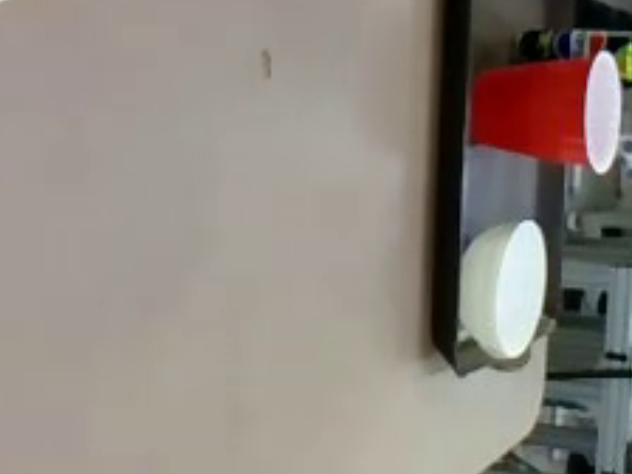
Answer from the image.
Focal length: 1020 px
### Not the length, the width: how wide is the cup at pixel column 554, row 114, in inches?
About 3.0in.

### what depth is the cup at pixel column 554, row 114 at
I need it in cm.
About 79.6cm.

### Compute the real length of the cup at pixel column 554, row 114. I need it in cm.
About 12.6cm.

